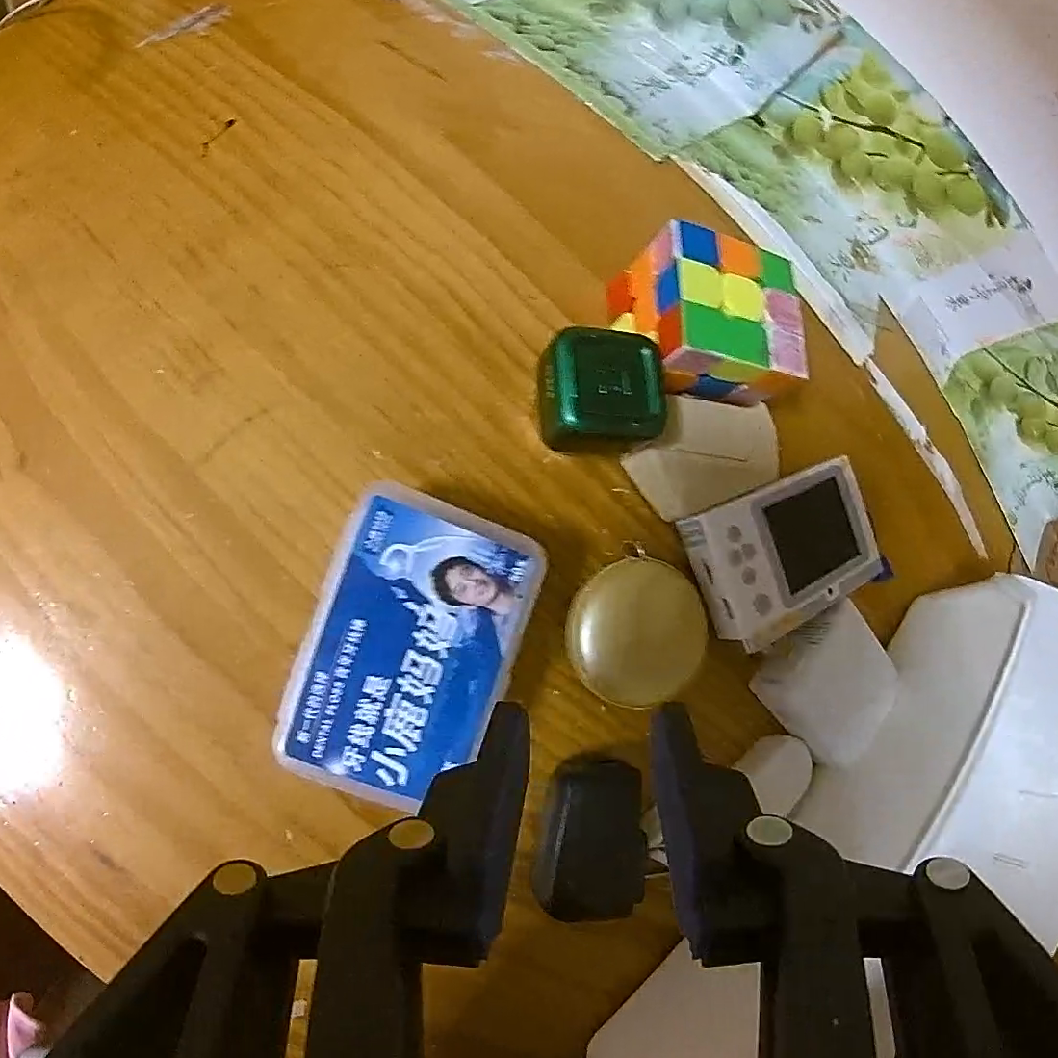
- Tell me how wide the blue card box is. (Unit: cm)
- ~5.8 centimeters
- How far is it from the blue card box at 412,649 over to the green square case at 605,388, in cm?
- ~9.7 centimeters
- How long would a straight line from the small black adapter at 589,839 to the wooden table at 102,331 be, in cm?
- ~25.4 centimeters
- Which is at less depth: the blue card box or the screen?
- the blue card box
